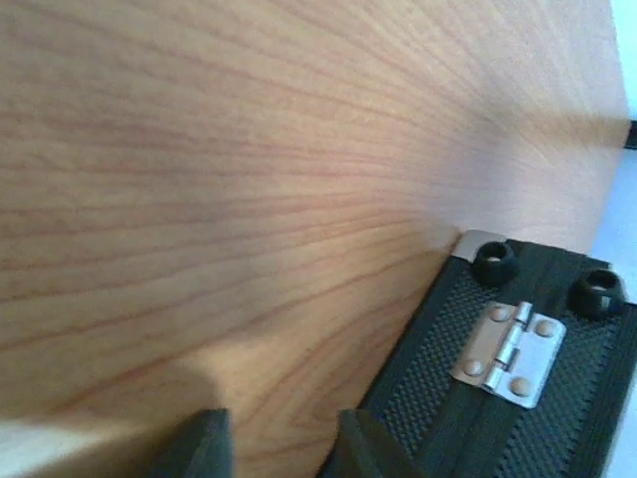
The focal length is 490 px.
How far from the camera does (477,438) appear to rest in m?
0.13

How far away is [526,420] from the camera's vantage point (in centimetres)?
13.3

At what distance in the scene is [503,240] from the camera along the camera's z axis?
177 millimetres

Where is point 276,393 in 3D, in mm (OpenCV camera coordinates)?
(-9, 35, 108)

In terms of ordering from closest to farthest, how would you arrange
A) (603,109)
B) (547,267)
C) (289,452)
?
(289,452), (547,267), (603,109)

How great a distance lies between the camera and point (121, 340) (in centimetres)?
7.0

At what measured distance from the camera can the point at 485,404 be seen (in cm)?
13.8

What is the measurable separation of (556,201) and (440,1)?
22.7 centimetres

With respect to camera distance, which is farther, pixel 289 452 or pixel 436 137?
pixel 436 137

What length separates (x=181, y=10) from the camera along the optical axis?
0.219 ft

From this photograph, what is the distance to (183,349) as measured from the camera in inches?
3.21

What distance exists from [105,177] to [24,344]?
2.4 cm

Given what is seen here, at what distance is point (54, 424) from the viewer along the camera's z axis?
0.210ft

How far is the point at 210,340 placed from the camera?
8.6cm

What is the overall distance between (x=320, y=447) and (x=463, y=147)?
10.4 centimetres

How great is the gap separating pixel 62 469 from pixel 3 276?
0.03m

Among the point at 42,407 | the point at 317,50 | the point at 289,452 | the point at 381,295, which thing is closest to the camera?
the point at 42,407

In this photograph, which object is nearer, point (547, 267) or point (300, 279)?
point (300, 279)

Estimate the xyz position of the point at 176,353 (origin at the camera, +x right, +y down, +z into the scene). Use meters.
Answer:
(-0.024, 0.019, 0.080)

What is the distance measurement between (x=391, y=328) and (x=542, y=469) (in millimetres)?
54

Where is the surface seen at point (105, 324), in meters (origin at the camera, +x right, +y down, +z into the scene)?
(-0.030, 0.012, 0.068)

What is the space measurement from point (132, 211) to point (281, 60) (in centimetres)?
3.8

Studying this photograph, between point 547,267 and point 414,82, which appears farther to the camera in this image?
point 547,267
